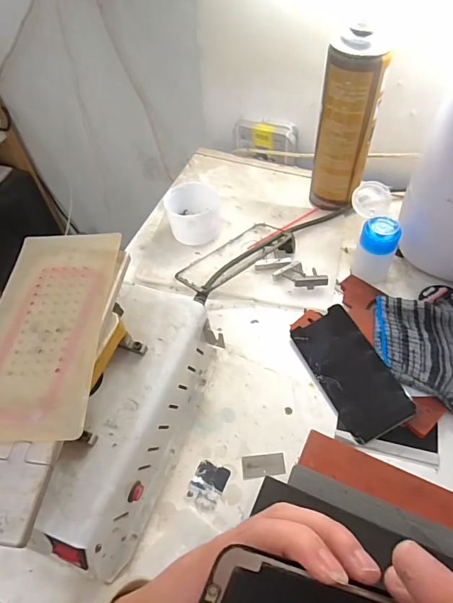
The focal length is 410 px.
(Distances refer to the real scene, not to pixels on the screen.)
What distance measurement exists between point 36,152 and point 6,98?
0.453ft

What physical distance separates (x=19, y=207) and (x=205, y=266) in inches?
38.14

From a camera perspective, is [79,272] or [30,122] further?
[30,122]

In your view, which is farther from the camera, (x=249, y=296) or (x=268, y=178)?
(x=268, y=178)

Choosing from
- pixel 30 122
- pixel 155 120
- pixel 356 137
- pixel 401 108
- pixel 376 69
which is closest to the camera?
pixel 376 69

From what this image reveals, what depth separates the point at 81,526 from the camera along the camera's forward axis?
0.279m

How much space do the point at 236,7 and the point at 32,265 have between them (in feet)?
1.474

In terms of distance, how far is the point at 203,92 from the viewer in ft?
2.071

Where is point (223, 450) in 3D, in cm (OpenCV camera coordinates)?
(-0.3, 13.9, 38.1)

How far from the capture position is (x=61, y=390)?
10.29 inches

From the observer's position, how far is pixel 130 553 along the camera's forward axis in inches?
13.16

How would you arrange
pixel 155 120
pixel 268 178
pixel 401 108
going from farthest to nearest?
pixel 155 120 > pixel 268 178 > pixel 401 108

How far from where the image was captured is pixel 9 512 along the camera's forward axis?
0.222 metres

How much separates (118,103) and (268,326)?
0.734 metres

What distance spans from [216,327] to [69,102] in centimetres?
59.3

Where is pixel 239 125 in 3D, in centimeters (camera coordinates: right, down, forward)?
(2.0, -25.7, 61.5)

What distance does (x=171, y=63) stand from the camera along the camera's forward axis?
83.1 centimetres

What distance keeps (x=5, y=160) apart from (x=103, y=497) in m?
1.151

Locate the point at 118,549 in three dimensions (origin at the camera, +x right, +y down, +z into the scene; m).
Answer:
(-0.088, 0.201, 0.331)

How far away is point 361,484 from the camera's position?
1.153ft

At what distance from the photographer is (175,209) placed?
1.759ft

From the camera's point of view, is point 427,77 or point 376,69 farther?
point 427,77

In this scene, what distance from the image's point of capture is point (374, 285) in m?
0.488
